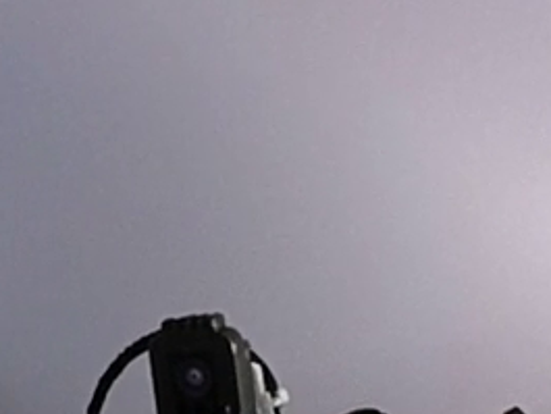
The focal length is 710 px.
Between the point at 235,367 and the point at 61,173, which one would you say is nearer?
the point at 235,367

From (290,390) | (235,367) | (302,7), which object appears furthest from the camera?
(302,7)

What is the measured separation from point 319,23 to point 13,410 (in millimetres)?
549

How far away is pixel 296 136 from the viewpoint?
758 millimetres

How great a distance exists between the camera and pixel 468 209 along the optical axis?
746mm

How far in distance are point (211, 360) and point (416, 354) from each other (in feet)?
1.683

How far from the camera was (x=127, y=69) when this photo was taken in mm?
770

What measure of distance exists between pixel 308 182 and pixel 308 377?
0.671 feet

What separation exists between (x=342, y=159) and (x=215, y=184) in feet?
0.452

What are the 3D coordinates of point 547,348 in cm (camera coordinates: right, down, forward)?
(30.0, 14.8, 72.9)

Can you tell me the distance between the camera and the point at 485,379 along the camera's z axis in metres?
0.726

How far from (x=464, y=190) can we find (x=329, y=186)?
147mm

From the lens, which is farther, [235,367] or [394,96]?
[394,96]

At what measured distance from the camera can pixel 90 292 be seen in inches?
29.21

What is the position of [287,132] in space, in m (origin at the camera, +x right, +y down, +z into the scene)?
(0.014, -0.080, 0.758)

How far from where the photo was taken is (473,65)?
76.4cm

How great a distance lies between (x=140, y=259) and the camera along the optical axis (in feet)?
2.446

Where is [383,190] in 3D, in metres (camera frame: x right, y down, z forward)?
(0.115, -0.018, 0.750)

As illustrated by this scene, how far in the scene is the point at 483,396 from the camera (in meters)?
0.724

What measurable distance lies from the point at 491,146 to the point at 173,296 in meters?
0.380

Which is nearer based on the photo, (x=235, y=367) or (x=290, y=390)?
(x=235, y=367)

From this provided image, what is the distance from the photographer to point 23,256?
747 mm

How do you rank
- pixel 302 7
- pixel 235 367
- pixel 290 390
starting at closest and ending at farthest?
1. pixel 235 367
2. pixel 290 390
3. pixel 302 7
